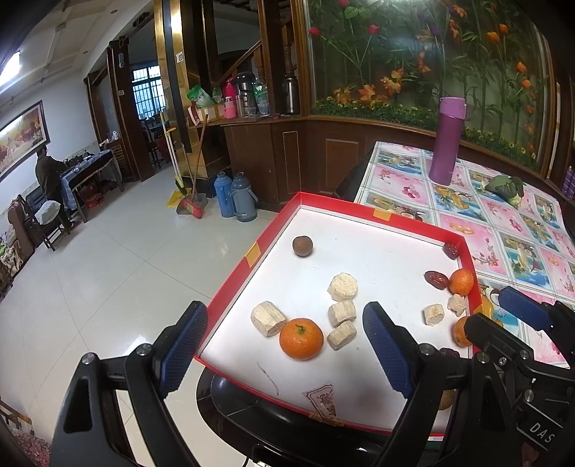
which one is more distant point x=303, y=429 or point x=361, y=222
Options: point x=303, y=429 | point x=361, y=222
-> point x=361, y=222
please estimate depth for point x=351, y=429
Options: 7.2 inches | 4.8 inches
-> 4.8 inches
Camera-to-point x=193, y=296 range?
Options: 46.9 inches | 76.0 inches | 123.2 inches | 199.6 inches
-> 46.9 inches
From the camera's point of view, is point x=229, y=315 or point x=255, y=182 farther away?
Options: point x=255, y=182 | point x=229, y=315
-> point x=255, y=182
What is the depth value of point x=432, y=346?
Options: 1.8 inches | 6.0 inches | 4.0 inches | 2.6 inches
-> 2.6 inches
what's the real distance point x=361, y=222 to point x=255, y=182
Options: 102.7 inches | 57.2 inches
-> 57.2 inches
